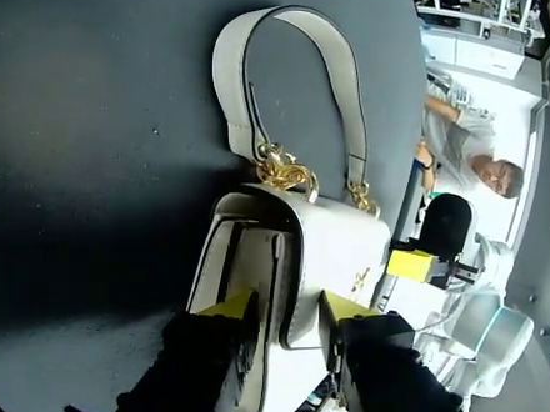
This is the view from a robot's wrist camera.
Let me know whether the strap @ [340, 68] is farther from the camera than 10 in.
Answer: no
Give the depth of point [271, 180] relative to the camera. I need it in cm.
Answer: Depth: 11.8 cm.
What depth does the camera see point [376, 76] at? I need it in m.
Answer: It's about 0.235 m away.
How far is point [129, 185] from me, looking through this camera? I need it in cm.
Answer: Approximately 7.7 cm.
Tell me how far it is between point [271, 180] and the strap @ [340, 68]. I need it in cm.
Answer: Estimated: 9.3 cm.
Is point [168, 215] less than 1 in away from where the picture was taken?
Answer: no
